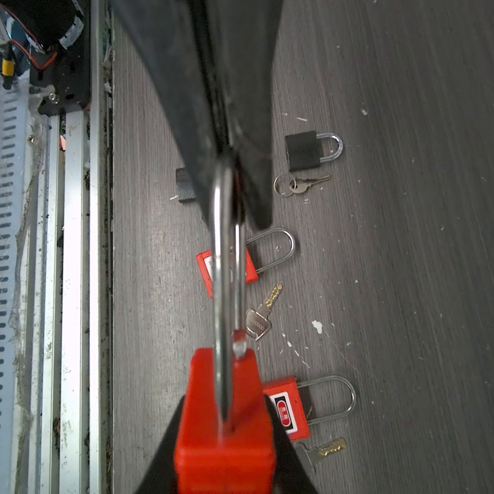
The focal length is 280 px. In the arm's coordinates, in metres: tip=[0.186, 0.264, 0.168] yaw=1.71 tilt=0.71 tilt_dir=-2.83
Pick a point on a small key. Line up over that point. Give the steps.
Small key: pixel (257, 325)
Going straight down, the gripper lands at: (221, 407)
Gap right in the image ≈ 0.009 m
Gap up in the image ≈ 0.022 m
Image right, in the arm's axes = (cos(yaw), sin(yaw)) = (cos(1.71), sin(1.71)) = (-0.139, 0.990)
Image up, in the arm's axes = (-sin(yaw), cos(yaw)) = (-0.990, -0.139)
Move = gap right × image right + gap up × image up = 0.009 × (-0.139, 0.990) + 0.022 × (-0.990, -0.139) = (-0.023, 0.006) m
Target = tip + move = (0.186, 0.264) + (-0.023, 0.006) = (0.163, 0.270) m
Distance to move = √((-0.023)² + 0.006²) = 0.024 m
Lined up before the move (within 0.02 m)? 0.024 ≥ 0.02, so no
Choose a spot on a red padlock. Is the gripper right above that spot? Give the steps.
Red padlock: pixel (282, 390)
Going straight down, the gripper lands at: (221, 407)
Gap right in the image ≈ 0.027 m
Gap up in the image ≈ -0.024 m, ignoring height (the point only appears above the landing spot because of the viewpoint)
Image right, in the arm's axes = (cos(yaw), sin(yaw)) = (cos(1.71), sin(1.71)) = (-0.139, 0.990)
Image up, in the arm's axes = (-sin(yaw), cos(yaw)) = (-0.990, -0.139)
Move = gap right × image right + gap up × image up = 0.027 × (-0.139, 0.990) + (-0.024) × (-0.990, -0.139) = (0.020, 0.030) m
Target = tip + move = (0.186, 0.264) + (0.020, 0.030) = (0.206, 0.294) m
Distance to move = √(0.020² + 0.030²) = 0.036 m
Lined up (within 0.02 m)? 0.036 ≥ 0.02, so no
